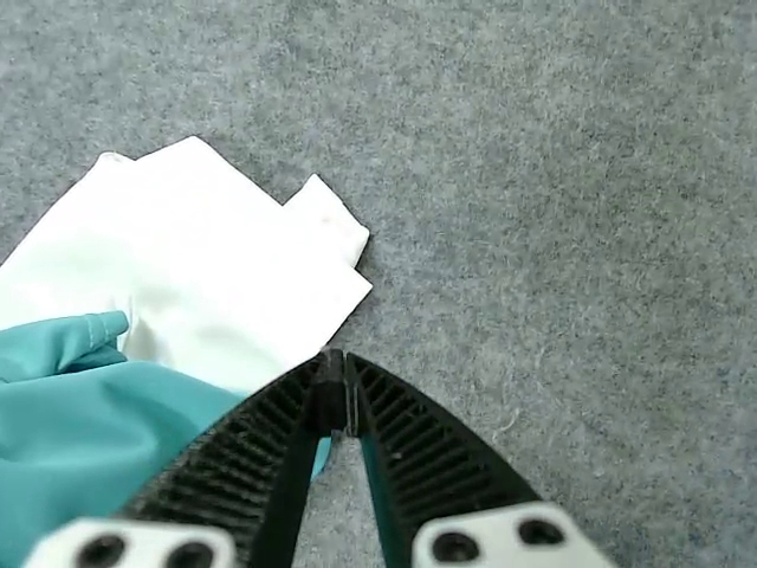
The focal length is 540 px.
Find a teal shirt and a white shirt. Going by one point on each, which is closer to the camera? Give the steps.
Teal shirt: pixel (84, 438), depth ≈ 17.4 cm
White shirt: pixel (200, 260), depth ≈ 23.4 cm
Depths: 17.4 < 23.4
Closer: teal shirt
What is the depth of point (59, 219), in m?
0.233
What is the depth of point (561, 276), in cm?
24.6
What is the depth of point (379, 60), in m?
0.246
